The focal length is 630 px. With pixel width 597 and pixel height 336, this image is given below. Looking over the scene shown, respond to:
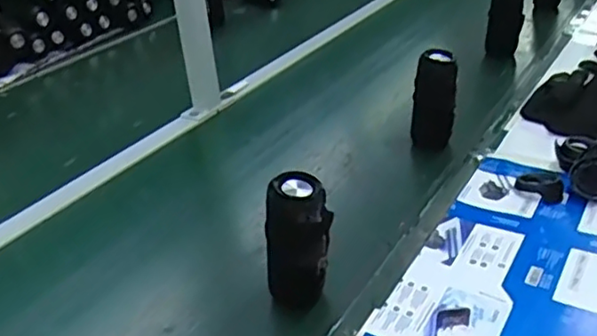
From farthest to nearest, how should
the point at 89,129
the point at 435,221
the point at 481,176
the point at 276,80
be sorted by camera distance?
1. the point at 89,129
2. the point at 276,80
3. the point at 481,176
4. the point at 435,221

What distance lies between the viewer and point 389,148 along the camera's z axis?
105.9cm

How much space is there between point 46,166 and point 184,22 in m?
0.556

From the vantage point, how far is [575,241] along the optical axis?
758 mm

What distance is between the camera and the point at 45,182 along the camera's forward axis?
146.9 centimetres

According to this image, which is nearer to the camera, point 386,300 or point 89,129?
point 386,300

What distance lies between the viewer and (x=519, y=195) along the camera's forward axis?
2.792 ft

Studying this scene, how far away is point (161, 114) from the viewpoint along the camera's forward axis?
1.792 m

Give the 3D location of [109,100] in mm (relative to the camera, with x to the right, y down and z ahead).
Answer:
(-520, -187, 1737)

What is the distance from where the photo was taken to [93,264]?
94.6cm

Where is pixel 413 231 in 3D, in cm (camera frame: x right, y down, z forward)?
(14.7, 8.1, 80.6)

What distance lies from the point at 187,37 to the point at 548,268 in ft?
2.520

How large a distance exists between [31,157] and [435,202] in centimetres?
102.3

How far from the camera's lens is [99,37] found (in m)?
1.735

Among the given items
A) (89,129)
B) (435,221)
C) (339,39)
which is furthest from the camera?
(89,129)

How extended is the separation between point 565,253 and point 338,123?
0.760 meters

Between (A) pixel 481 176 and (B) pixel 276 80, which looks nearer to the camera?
(A) pixel 481 176

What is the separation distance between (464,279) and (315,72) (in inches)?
30.21

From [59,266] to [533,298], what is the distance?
63.5 cm

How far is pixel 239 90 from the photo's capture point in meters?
1.304

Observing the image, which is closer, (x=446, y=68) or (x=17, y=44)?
(x=446, y=68)

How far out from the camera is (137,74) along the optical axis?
1.780 meters

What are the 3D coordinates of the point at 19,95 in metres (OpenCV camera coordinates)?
(-0.661, -0.171, 1.494)
